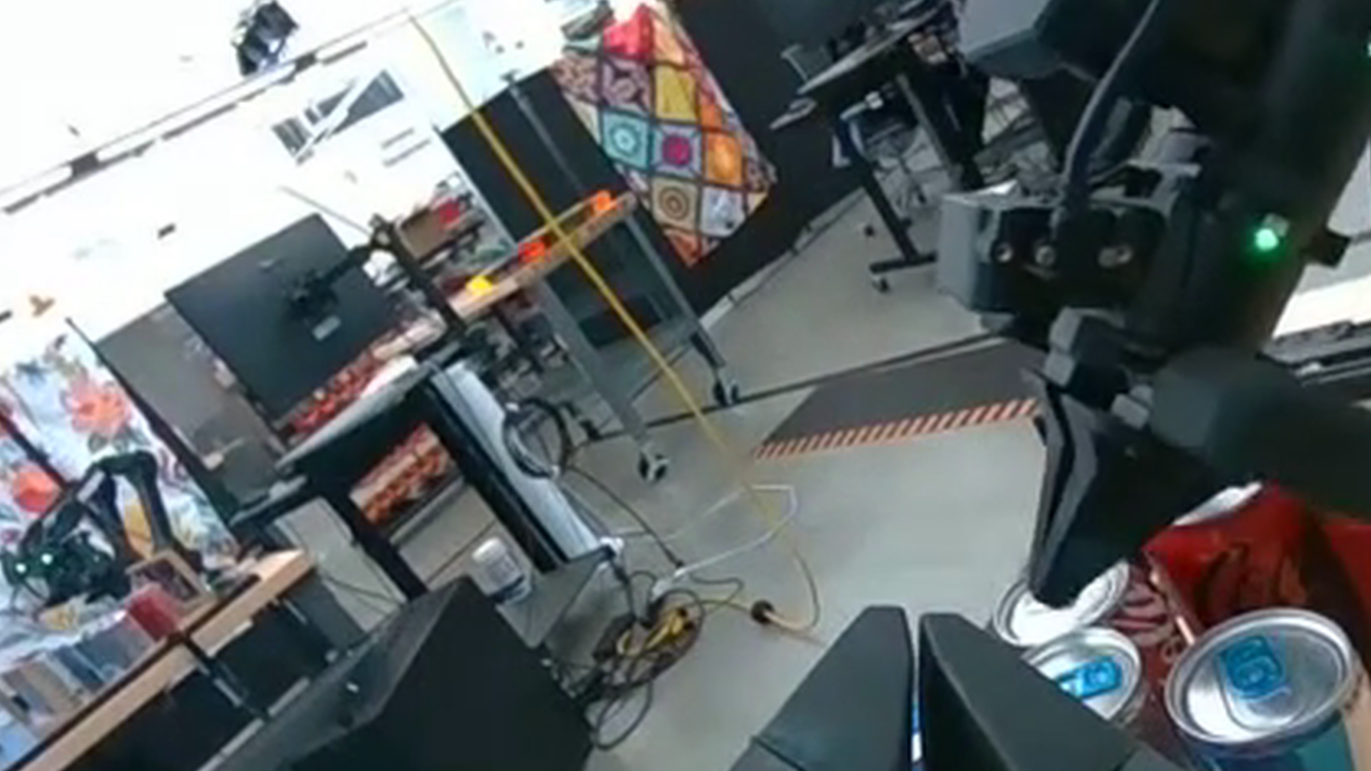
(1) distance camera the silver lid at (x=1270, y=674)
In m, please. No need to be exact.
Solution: Around 0.29 m.
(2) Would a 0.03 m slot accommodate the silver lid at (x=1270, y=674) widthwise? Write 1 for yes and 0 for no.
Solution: 0
